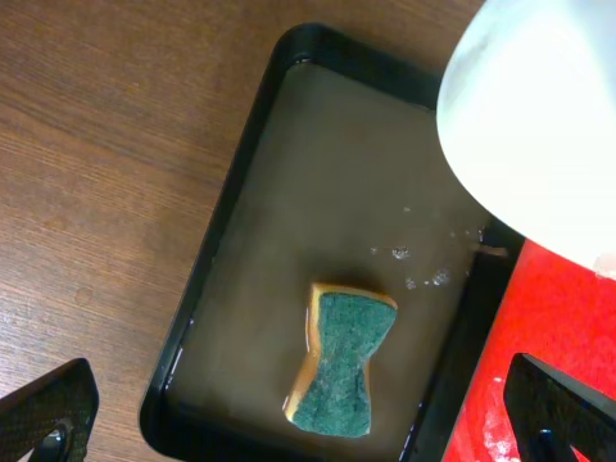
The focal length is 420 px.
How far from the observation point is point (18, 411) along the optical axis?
70mm

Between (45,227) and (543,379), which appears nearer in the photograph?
(543,379)

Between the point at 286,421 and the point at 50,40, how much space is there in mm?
297

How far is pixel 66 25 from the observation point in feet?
0.873

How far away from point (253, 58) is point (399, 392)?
0.829 feet

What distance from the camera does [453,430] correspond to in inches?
10.65

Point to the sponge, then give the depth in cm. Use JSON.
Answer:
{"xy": [342, 353], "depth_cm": 26.4}

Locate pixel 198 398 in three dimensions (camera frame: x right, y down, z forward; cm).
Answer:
(-7.4, 11.3, 27.9)

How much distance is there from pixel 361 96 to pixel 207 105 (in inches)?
4.13

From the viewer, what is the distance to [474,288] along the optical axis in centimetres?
29.2

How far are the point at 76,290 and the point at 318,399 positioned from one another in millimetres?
172

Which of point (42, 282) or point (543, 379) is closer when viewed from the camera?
point (543, 379)

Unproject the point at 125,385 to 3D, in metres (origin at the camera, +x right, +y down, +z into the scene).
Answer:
(-0.122, 0.103, 0.275)

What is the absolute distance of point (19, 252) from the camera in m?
0.265

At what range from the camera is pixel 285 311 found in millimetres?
285

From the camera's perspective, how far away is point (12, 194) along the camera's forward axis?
0.264 meters

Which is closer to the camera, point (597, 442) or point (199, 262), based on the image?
point (597, 442)

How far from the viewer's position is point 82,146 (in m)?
0.269
